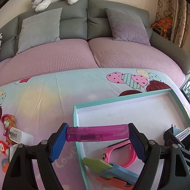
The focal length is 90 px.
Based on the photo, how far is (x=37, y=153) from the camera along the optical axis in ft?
0.17

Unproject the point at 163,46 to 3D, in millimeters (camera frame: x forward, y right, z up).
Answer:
(635, 713, 529)

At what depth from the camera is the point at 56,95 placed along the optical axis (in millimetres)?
217

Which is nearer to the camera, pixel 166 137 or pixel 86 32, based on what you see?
pixel 166 137

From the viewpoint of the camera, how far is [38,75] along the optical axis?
0.31 meters

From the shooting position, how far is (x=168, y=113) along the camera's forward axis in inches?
7.20

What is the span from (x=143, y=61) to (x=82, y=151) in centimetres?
47.1

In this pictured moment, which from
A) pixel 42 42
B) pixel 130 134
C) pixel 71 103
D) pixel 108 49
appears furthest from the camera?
pixel 42 42

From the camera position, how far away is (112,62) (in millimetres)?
386

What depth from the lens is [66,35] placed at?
625 mm

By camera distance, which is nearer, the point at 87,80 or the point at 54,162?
the point at 54,162

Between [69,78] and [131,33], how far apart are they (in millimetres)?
687

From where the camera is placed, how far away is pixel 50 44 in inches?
19.88

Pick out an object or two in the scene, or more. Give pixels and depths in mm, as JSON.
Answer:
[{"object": "pink watch", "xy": [122, 151], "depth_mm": 134}, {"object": "translucent magenta lighter", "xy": [97, 134], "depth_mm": 98}, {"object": "teal-rimmed box", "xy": [127, 97], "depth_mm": 186}]

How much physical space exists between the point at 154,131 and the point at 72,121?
180 mm

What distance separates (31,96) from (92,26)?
0.80 m

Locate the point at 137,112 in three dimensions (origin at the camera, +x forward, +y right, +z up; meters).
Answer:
(0.187, 0.098, -0.039)

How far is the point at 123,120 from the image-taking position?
0.18 metres
